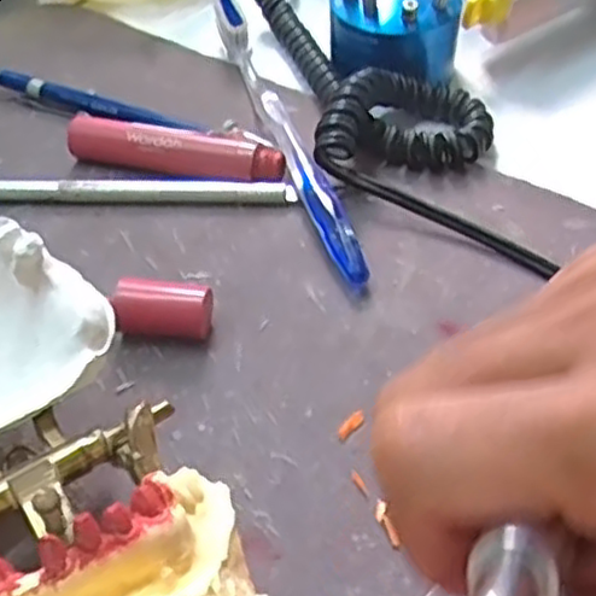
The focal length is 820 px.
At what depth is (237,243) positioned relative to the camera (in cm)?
30.5

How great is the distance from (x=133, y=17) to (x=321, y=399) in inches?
10.26

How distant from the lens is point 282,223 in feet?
1.026

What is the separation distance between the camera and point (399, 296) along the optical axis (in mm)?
286

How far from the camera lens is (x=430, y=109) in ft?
1.164

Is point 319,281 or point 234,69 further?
point 234,69

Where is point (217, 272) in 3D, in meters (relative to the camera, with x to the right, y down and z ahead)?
(-0.029, -0.009, 0.295)

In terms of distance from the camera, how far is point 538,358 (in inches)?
5.36

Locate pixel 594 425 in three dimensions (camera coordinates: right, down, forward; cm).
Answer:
(4.3, 1.8, 11.8)

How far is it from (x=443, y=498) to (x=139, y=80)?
30.6cm

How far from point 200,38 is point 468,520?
330mm

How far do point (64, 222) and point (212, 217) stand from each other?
0.057m

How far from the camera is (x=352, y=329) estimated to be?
0.902ft

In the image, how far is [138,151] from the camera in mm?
324

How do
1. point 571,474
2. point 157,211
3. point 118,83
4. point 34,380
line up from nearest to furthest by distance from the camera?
point 571,474 < point 34,380 < point 157,211 < point 118,83

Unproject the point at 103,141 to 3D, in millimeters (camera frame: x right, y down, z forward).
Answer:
(-77, -62, 327)

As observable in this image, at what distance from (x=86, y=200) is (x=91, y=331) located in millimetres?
112

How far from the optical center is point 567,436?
119mm

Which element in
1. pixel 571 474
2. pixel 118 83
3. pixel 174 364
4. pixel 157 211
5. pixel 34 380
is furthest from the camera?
pixel 118 83

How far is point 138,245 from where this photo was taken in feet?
0.997

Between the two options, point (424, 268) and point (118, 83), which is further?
point (118, 83)

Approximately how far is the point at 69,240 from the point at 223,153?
0.217ft

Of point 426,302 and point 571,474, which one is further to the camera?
point 426,302
